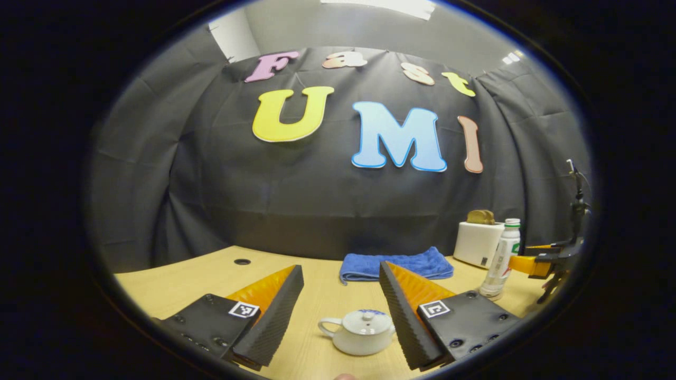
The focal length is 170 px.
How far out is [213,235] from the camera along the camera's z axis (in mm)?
584

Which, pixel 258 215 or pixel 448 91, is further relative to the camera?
pixel 448 91

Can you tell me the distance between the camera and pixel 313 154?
1.936 ft

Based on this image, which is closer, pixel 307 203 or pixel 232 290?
pixel 232 290

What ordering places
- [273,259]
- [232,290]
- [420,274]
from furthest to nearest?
[273,259] > [420,274] > [232,290]

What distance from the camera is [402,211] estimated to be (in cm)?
57.5

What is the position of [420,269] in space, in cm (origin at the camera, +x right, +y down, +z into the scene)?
(25.2, 26.0, 42.3)

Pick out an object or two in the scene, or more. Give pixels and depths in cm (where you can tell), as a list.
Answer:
- worktop [322, 295]: 33.4 cm
- teapot [362, 332]

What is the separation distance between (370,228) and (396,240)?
11.8cm

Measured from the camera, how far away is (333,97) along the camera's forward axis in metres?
0.617

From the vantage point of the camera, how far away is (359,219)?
579 mm

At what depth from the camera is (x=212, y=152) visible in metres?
0.559

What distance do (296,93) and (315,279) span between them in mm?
827

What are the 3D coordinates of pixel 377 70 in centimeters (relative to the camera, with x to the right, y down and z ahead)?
(21.0, -74.2, 64.1)

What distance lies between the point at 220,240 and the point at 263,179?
1.274ft

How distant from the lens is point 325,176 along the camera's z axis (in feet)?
1.920

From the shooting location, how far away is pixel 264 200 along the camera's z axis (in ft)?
1.902

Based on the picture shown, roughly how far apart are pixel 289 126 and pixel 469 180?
2.642 ft
